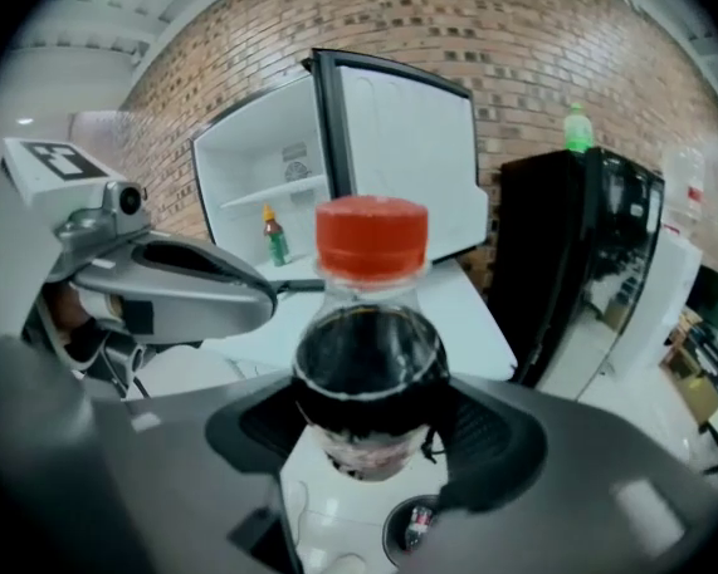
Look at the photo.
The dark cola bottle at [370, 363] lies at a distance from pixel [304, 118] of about 59.0 centimeters.
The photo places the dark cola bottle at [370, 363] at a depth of 5.8 centimeters.
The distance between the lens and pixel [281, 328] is 36.2 centimeters.
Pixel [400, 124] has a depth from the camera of 28.7 centimeters.
